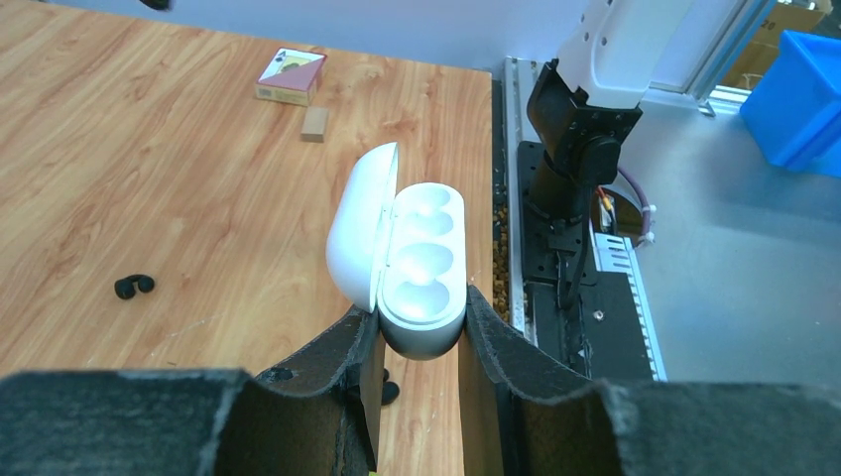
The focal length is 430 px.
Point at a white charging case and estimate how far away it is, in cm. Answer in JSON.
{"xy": [395, 240], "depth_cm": 11.8}
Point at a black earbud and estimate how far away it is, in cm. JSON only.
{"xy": [124, 285], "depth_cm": 33.5}
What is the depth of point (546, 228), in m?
0.430
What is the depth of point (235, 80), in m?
0.539
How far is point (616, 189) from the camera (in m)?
0.492
